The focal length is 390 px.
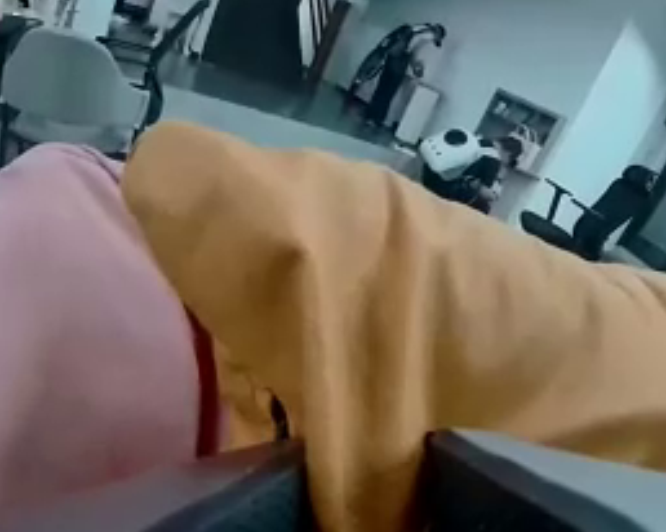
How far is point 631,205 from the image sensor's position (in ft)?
6.70

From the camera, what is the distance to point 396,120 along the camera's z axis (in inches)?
181.46

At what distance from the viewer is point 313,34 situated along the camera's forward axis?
488.6 cm

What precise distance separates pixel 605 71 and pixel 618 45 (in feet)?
0.86

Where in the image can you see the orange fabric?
(365,448)

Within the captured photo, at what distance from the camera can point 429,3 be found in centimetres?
430.2

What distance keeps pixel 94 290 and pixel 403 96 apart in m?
4.82

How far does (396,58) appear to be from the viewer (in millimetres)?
4112

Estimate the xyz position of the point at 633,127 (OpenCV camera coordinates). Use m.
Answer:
(3.112, -1.442, 3.210)

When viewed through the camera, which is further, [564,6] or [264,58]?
[264,58]

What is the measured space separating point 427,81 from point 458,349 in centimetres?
493.8

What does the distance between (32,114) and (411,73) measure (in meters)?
4.12

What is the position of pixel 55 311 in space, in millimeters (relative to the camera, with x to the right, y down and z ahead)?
(-117, 20, 149)

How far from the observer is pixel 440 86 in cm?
424.1

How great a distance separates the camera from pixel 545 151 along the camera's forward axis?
313.9cm

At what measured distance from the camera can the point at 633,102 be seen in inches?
118.19

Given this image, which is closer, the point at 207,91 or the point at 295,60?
the point at 207,91
